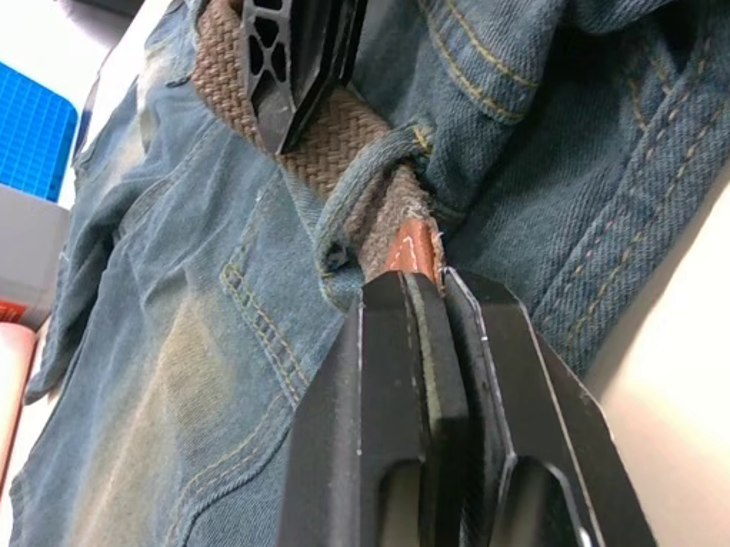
Q1. Could you estimate how far the spot at pixel (403, 280) is from the camera?
1) 3.3 inches
2) 1.7 inches
A1. 1)

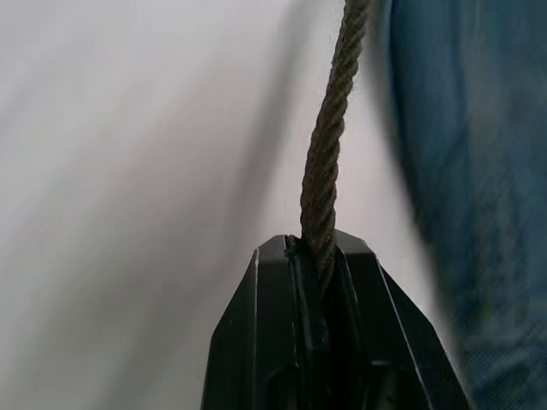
Q2. Could you estimate how far the spot at pixel (493, 375) is from the camera?
1) 3.5 inches
2) 1.7 inches
3) 5.1 inches
4) 2.4 inches
A2. 3)

